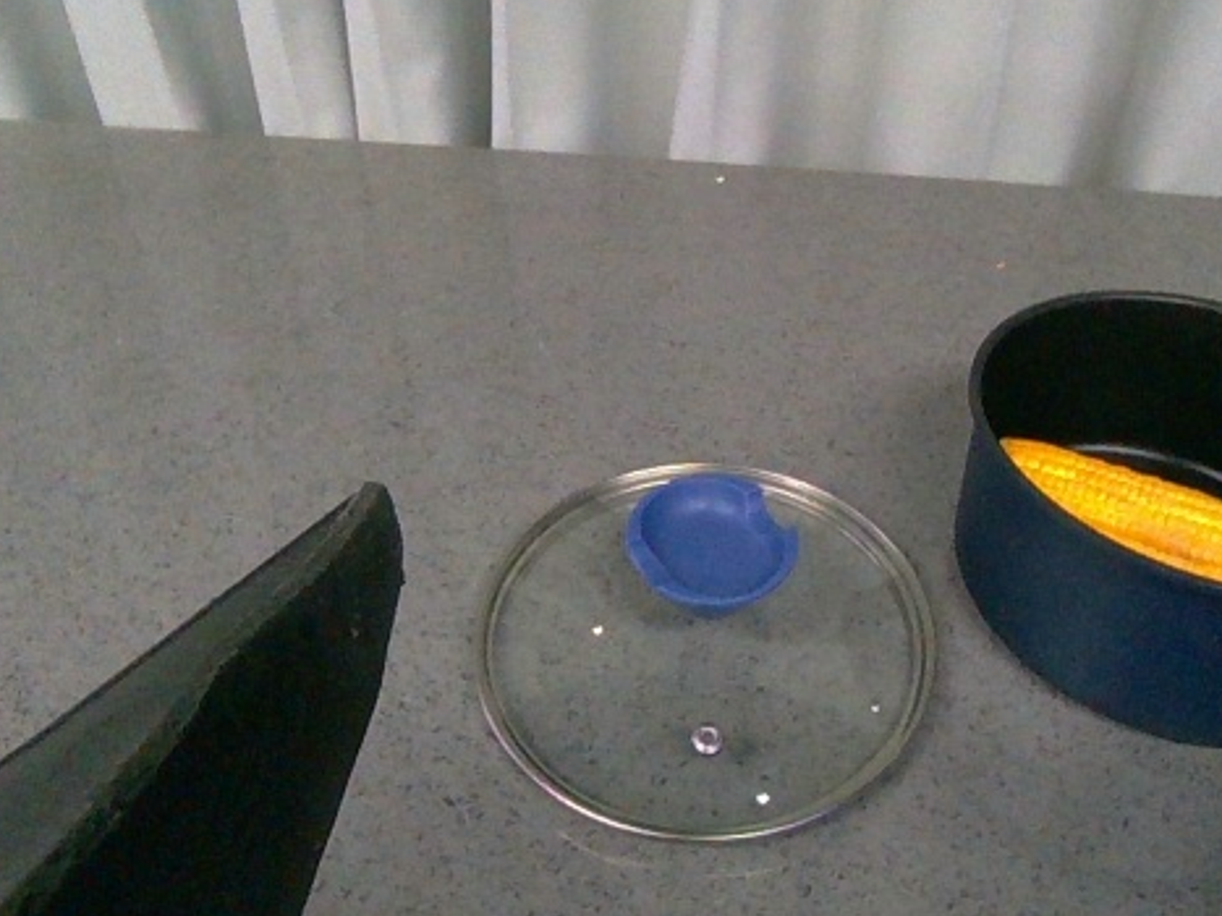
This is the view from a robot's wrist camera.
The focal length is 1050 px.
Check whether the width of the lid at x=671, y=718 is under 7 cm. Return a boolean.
false
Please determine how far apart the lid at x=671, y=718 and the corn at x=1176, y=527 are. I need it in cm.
19.5 cm
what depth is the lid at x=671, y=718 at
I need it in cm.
35.8 cm
